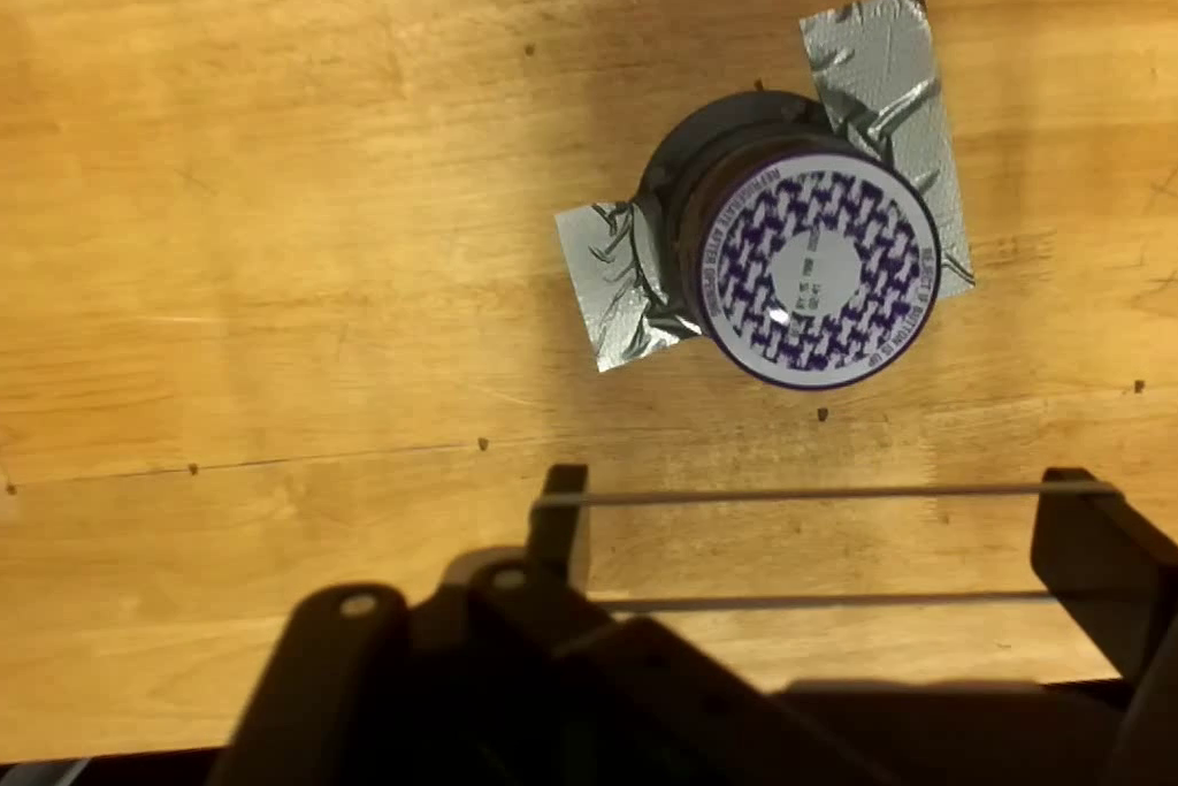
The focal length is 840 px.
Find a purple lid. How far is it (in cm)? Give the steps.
Position in the image: (818, 258)
Opposite edges: (701, 271), (939, 271)
Apparent size = 939 - 701 = 238 px
Physical size ≈ 6.6 cm
Distance = focal length * physical size / apparent size = 840 * 6.6 / 238 = 23.3 cm
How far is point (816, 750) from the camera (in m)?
0.075
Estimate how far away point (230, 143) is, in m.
0.345
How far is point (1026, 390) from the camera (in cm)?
37.1
